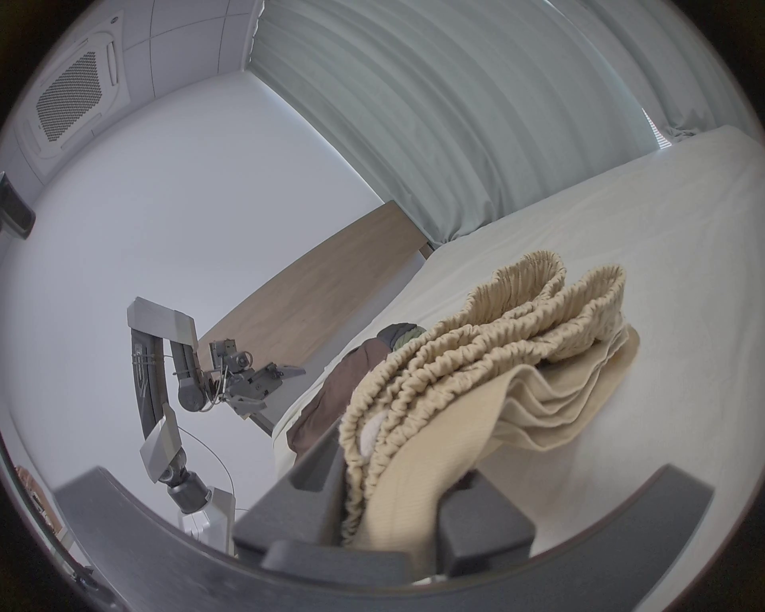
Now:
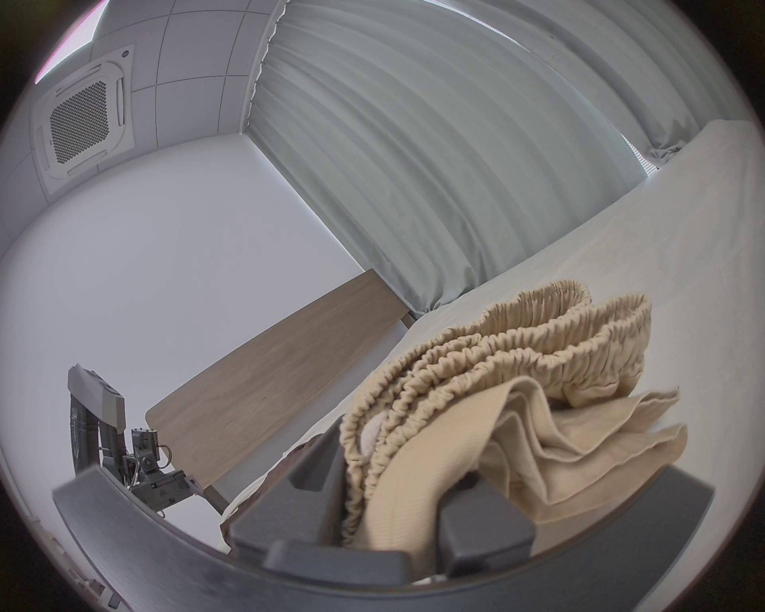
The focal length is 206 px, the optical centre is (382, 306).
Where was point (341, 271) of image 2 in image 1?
[363, 201]
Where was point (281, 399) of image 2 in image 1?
[319, 320]
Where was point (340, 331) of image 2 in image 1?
[367, 258]
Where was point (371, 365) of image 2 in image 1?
[396, 289]
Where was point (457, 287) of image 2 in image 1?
[475, 219]
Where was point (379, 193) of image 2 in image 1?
[403, 126]
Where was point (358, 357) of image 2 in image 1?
[384, 281]
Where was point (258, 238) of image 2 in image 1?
[279, 172]
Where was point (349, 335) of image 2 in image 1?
[375, 262]
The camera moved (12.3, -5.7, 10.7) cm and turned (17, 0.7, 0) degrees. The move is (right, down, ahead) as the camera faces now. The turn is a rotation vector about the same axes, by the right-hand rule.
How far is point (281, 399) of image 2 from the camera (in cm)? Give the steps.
In image 1: (319, 320)
Lens distortion: too large to triangulate
Depth ≈ 79.8 cm
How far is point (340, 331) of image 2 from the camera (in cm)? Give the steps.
In image 1: (367, 258)
Lens distortion: small
Without the rotation = (367, 258) rotated by (-17, -0.7, 0) degrees = (365, 320)
Shift in x = 365 - 340 = 25 px
Pixels from centre = 365 - 382 = -17 px
Depth = (focal length * move right - pixels from centre * move ahead) / shift = (206 * 12.3 - (-17) * 10.7) / 25 = (2533.8 - (-181.9)) / 25 = 2715.7 / 25 = 108.6 cm
